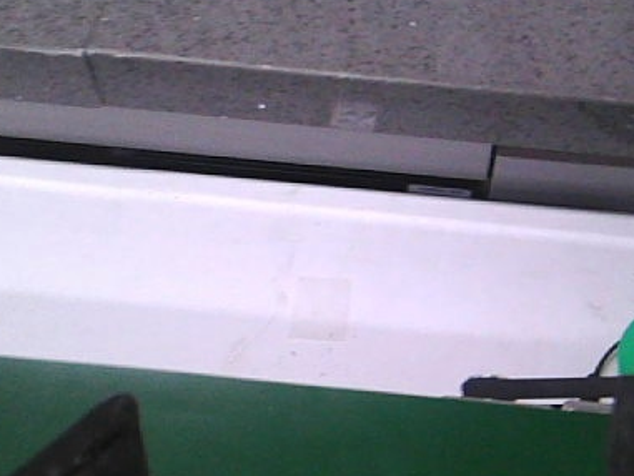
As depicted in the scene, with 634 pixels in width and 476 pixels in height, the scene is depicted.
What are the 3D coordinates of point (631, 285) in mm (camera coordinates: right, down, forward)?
(176, 27, 450)

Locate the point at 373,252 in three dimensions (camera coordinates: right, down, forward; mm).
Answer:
(33, 8, 471)

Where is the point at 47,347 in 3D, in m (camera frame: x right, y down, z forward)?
(-0.139, 0.056, 0.437)

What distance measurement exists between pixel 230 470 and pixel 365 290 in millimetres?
157

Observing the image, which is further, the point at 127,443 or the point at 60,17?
the point at 60,17

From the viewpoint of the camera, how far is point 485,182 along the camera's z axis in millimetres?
497

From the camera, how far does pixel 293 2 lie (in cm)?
46.9

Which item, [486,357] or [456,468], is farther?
[486,357]

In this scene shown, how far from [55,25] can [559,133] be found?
0.280 m

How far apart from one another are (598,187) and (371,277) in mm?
147

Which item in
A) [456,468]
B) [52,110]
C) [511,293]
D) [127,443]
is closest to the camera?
[127,443]

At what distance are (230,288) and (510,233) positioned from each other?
6.51 inches

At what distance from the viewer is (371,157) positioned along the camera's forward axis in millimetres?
496

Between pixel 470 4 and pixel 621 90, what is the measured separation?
0.341 ft

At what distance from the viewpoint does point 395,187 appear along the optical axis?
0.509 metres

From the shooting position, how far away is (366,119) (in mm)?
445

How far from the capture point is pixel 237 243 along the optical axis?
1.572ft

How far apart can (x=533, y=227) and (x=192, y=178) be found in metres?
0.211

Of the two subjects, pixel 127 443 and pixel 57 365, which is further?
pixel 57 365

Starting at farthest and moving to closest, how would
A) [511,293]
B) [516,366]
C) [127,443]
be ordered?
[511,293] > [516,366] > [127,443]

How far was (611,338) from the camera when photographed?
42.8cm

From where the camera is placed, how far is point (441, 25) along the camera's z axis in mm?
451

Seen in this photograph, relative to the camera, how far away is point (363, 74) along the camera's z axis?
427mm
